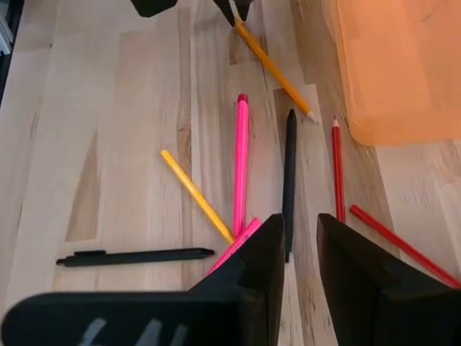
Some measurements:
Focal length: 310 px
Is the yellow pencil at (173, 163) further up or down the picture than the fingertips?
Up.
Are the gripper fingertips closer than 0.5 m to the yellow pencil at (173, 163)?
Yes.
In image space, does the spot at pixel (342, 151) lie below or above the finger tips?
Above.
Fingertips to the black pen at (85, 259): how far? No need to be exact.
Roughly 0.26 m.
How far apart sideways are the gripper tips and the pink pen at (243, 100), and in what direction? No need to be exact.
Left 0.04 m.
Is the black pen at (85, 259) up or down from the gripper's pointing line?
Down.
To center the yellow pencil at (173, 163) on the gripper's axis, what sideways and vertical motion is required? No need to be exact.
Left 0.11 m, down 0.04 m.
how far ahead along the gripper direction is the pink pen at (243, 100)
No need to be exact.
Roughly 0.22 m.
